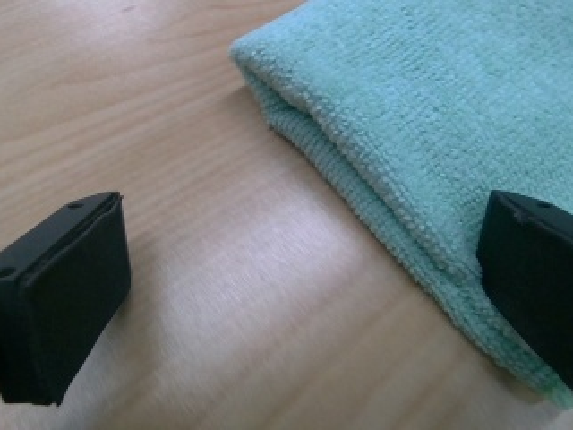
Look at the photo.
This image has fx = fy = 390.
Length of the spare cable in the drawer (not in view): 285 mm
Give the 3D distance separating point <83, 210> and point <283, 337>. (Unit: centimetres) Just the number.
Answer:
5.4
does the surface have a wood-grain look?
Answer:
Yes, it does
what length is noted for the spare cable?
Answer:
The spare cable is noted as 285 mm long.
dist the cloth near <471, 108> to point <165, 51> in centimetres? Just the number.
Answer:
9.8
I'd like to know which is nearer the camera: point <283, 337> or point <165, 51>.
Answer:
point <283, 337>
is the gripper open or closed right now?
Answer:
Open, jaws apart
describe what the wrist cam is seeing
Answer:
A folded light teal cloth lies on a wood-grain surface, with two black gripper fingers at the left and right edges of the view.
